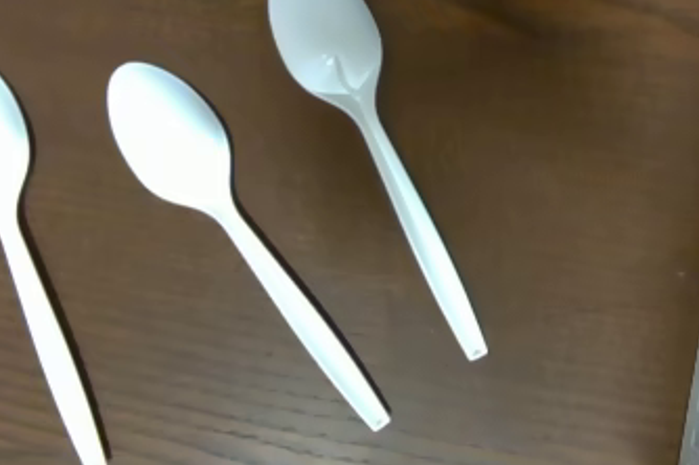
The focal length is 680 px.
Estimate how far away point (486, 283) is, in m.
0.261
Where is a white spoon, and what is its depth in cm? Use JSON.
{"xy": [168, 126], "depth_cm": 25.6}
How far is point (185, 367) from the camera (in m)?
0.260
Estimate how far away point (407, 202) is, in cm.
25.9
